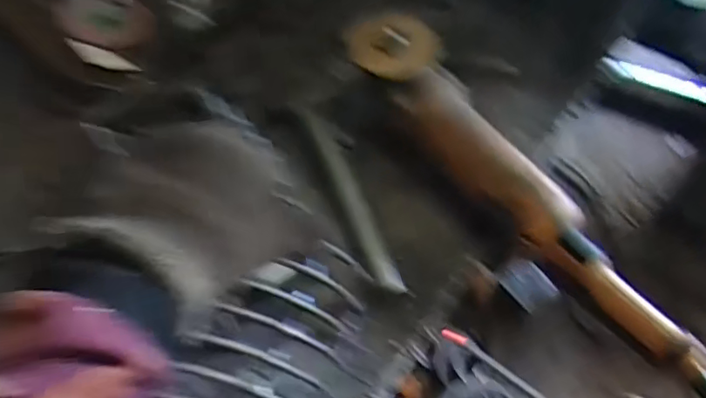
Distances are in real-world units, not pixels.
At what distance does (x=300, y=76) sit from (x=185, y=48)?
0.428ft

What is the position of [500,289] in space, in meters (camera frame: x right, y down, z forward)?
(0.334, 0.204, 1.301)

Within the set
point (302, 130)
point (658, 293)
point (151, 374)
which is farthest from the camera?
point (658, 293)

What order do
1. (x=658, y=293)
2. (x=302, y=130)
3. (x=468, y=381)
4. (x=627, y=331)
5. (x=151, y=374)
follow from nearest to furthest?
(x=151, y=374), (x=627, y=331), (x=302, y=130), (x=468, y=381), (x=658, y=293)

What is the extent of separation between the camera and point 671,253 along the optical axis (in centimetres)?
139.5

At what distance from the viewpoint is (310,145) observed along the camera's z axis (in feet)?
1.77

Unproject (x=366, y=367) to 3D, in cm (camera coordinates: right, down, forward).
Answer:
(1.0, 12.4, 42.4)

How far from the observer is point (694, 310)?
136.4 centimetres

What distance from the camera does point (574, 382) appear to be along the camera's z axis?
123.2 cm

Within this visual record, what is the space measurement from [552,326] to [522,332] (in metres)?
0.08

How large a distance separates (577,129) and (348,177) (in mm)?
1234

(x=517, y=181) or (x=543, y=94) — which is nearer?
(x=517, y=181)

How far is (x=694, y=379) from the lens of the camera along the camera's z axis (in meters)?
0.40

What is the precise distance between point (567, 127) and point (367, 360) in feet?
4.39

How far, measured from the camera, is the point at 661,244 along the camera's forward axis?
1.41m

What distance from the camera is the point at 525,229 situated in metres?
0.45

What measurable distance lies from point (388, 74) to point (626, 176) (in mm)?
1191

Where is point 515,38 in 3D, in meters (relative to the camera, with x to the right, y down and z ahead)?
(0.186, -0.183, 0.660)

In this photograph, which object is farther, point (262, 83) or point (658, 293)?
point (658, 293)

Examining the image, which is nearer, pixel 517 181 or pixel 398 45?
pixel 517 181

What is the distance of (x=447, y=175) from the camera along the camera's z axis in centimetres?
48.6

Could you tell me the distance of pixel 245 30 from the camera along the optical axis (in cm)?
66.7

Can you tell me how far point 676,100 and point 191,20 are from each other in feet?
4.90
